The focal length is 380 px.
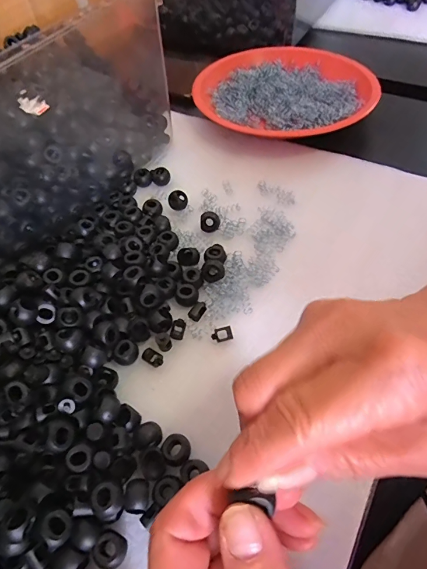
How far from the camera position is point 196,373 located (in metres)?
0.262

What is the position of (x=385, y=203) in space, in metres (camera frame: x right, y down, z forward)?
(0.153, -0.072, 0.341)

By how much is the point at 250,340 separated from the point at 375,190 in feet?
0.630

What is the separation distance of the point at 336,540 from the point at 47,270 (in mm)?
250

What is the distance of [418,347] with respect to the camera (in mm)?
123

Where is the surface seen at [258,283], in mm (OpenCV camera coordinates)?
(35, -1, 297)

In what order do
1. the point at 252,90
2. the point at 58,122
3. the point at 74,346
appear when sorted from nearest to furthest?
the point at 74,346
the point at 58,122
the point at 252,90

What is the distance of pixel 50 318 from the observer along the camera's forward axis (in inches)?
10.13

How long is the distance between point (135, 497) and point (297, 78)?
452 mm

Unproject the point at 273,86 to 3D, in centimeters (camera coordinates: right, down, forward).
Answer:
(6.8, -22.5, 43.6)

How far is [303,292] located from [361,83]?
0.922 ft

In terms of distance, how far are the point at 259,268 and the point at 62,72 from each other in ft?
0.865

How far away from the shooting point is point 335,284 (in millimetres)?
296

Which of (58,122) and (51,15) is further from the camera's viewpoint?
(51,15)

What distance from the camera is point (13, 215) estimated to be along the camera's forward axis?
29.2 centimetres

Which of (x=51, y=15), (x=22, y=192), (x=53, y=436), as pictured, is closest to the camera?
(x=53, y=436)

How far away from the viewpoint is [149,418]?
24.5cm

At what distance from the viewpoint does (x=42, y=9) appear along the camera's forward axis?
0.488 meters

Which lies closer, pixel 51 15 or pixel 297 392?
pixel 297 392

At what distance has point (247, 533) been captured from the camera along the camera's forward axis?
5.40 inches

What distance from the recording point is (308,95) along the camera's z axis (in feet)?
1.393

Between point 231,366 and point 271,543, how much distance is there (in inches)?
5.16

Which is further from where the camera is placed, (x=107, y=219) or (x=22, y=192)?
(x=107, y=219)
